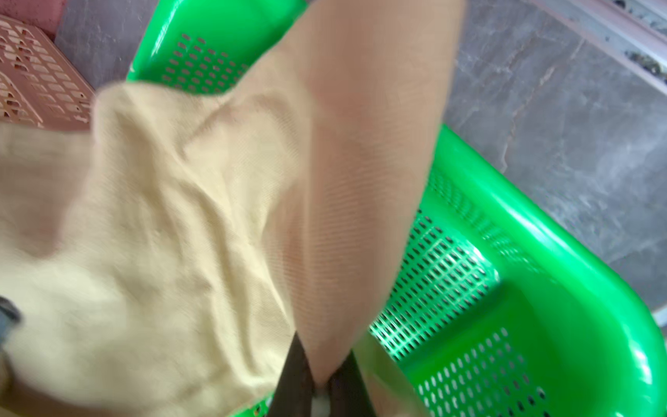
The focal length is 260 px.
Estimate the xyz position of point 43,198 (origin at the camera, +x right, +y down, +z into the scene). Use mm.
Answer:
(-164, -5, 137)

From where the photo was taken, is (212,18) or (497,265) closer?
(212,18)

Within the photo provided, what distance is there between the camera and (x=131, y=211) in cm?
14.8

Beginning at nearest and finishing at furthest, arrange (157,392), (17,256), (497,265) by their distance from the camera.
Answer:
(17,256)
(157,392)
(497,265)

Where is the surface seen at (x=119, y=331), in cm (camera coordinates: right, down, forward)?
(-12.3, 6.6, 14.5)

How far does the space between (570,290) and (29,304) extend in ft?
0.918

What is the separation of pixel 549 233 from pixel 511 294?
0.331 ft

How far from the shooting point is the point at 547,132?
0.666 ft

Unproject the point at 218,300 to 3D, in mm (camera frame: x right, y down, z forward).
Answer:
(-74, 55, 164)

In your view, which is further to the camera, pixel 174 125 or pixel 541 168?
pixel 541 168

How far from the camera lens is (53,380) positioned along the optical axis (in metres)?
0.136

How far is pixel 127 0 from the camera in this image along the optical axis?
0.313m

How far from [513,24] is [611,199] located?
13.9cm

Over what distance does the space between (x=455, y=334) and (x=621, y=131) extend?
0.597 ft

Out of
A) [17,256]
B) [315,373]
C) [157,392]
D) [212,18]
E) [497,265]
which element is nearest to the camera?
[315,373]

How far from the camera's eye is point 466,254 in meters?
0.212

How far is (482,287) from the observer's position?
214 mm

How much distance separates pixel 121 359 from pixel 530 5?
353 mm

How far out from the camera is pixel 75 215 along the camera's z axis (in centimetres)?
13.7

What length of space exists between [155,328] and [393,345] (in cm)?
19.5

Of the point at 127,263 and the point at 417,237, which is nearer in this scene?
the point at 127,263

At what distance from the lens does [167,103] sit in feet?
0.493

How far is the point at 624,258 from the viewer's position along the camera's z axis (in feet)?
0.658
